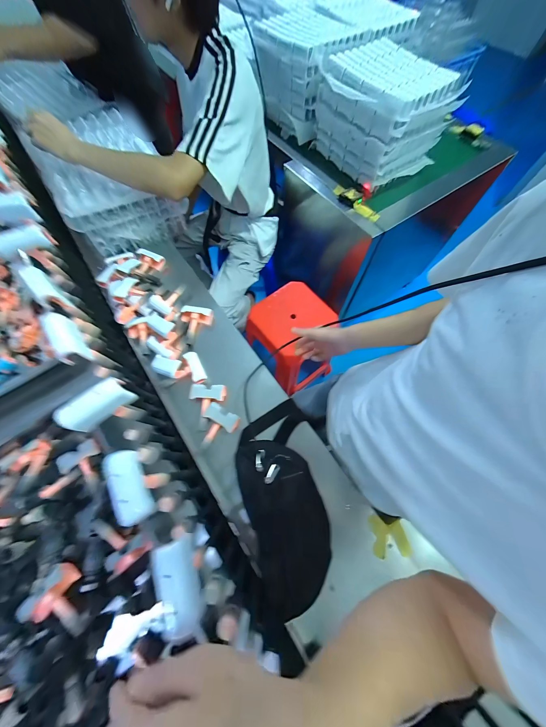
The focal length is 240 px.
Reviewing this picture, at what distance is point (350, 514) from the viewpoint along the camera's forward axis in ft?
1.57

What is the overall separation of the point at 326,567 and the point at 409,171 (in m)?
1.22

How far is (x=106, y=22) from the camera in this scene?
0.67 m

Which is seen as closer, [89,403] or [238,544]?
[89,403]

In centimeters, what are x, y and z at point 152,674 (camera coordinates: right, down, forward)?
(-9.4, 24.3, 18.6)

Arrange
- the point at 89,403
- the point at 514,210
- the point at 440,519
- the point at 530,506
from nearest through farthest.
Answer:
the point at 530,506
the point at 514,210
the point at 440,519
the point at 89,403

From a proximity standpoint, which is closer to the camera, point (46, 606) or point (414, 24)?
point (46, 606)

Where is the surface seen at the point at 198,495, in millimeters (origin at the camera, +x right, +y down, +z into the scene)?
(-145, 257, 462)

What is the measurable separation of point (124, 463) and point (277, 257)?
4.347 ft

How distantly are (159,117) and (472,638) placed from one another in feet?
5.41

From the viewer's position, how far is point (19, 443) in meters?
0.52

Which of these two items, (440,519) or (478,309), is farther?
(440,519)

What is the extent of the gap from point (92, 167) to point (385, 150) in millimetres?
852

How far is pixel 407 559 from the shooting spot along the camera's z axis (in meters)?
0.45

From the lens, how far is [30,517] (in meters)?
0.46

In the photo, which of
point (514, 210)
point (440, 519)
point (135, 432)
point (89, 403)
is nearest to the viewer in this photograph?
point (514, 210)

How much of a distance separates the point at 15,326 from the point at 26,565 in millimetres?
545

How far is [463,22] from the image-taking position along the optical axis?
144.2 centimetres

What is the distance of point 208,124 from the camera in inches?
21.98

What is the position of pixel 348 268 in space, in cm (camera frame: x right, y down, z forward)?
(46.4, -58.5, 145.6)

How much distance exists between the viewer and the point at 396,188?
0.91 metres

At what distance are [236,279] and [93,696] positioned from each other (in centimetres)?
109.6

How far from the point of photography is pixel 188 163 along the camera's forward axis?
0.56 meters
